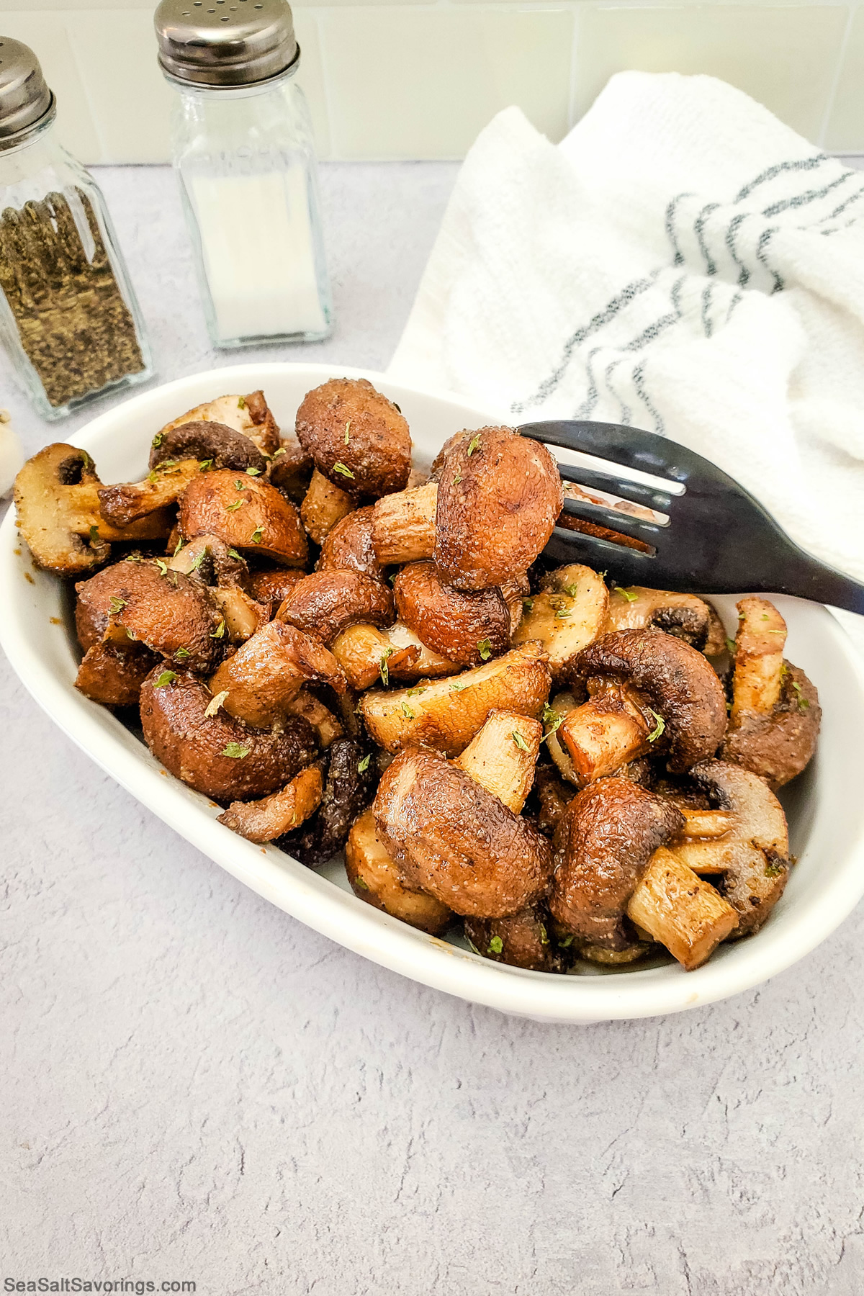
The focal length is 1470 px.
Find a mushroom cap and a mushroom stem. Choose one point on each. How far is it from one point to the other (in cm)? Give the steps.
Mushroom cap: at (218, 735), depth ~ 30.6 cm
Mushroom stem: at (680, 910), depth ~ 28.7 cm
Difference across the image ~ 9.9 cm
Depth difference = 30.6 - 28.7 = 1.9 cm
Distance = sqrt(difference across the image**2 + depth difference**2) = sqrt(9.9**2 + 1.9**2) = 10.1 cm
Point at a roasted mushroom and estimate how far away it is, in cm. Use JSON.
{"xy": [770, 701], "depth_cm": 32.6}
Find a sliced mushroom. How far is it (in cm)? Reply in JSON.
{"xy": [457, 703], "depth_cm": 30.8}
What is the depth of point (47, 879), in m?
0.355
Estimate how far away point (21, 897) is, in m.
0.353
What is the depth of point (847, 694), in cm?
32.2
